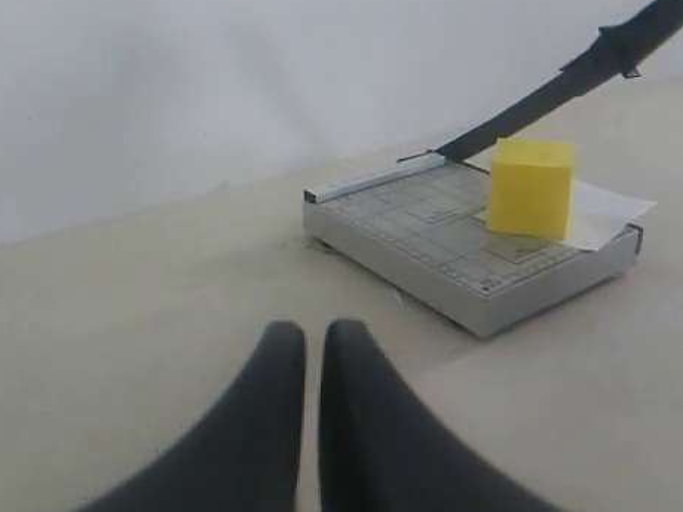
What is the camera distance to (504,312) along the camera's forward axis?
51.7 centimetres

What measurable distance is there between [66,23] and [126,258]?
8.54 inches

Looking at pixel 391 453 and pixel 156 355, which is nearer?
pixel 391 453

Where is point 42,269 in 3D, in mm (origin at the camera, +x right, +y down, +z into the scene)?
(-263, 11, 641)

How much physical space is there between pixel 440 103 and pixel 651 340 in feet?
1.554

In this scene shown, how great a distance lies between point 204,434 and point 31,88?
64.1 cm

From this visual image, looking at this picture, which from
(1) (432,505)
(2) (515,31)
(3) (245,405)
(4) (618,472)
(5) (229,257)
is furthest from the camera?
(2) (515,31)

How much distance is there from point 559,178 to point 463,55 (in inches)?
15.45

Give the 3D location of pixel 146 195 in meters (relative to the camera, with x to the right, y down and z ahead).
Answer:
(-0.200, -0.062, 0.743)

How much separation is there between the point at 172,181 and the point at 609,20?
65.2 cm

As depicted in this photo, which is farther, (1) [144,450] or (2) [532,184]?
(2) [532,184]

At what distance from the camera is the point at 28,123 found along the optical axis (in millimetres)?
652

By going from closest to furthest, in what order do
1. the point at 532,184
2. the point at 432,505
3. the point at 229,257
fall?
the point at 432,505, the point at 532,184, the point at 229,257

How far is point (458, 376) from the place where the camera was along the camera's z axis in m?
0.484

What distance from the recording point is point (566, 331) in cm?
52.5

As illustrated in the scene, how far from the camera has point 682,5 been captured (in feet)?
1.668

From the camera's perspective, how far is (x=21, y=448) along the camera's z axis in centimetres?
43.6

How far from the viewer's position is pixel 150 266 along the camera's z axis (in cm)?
63.9

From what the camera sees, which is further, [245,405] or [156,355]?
[156,355]

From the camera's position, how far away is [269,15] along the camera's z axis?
0.736 m

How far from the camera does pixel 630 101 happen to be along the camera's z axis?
1.028 m

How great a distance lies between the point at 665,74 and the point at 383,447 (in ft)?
3.913

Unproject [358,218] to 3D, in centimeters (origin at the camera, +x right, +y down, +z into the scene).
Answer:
(1.4, -3.2, 61.9)
